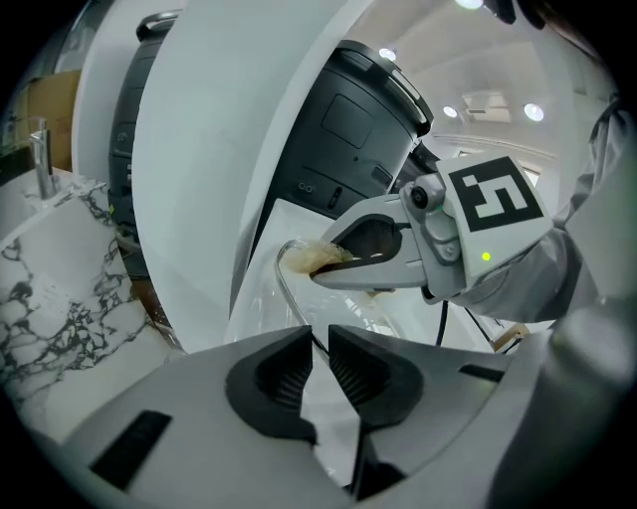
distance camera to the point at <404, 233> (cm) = 11.7
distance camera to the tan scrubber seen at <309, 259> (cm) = 13.0
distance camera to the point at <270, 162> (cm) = 25.4
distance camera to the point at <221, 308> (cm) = 29.8
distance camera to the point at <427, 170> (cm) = 93.7
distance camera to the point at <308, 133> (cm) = 38.2
